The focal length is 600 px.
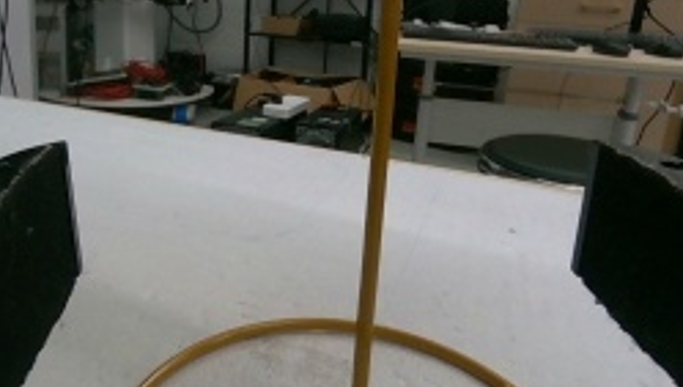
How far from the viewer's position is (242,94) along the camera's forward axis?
2.775 metres

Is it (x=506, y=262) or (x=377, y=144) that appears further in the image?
(x=506, y=262)

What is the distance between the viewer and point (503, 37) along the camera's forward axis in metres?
1.576

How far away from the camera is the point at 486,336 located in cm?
29.0

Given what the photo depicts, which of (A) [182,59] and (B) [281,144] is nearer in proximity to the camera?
(B) [281,144]

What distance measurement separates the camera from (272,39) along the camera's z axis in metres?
3.403

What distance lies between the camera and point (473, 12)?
111.35 inches

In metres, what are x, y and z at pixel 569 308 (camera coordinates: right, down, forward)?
(0.112, 0.056, 0.321)

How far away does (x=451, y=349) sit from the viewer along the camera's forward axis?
26.8 centimetres

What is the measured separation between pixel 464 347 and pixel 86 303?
0.572ft

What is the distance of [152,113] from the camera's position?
9.613ft

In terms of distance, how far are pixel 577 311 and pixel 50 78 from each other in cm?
290.8

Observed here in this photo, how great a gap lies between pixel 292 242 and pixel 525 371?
147mm

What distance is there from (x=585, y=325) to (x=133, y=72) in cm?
302.6

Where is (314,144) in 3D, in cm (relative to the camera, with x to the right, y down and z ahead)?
(-9.1, -15.8, 188.8)

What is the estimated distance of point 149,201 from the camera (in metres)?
0.396

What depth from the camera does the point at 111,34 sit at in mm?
2915

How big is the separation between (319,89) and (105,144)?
7.065ft

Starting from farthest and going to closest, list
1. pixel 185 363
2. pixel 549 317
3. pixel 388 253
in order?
pixel 388 253 → pixel 549 317 → pixel 185 363

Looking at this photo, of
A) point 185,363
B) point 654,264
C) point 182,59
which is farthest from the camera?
point 182,59

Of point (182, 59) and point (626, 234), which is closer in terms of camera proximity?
point (626, 234)

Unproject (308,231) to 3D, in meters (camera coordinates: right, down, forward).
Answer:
(-0.022, 0.023, 0.375)

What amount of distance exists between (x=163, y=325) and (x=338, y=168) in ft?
0.840
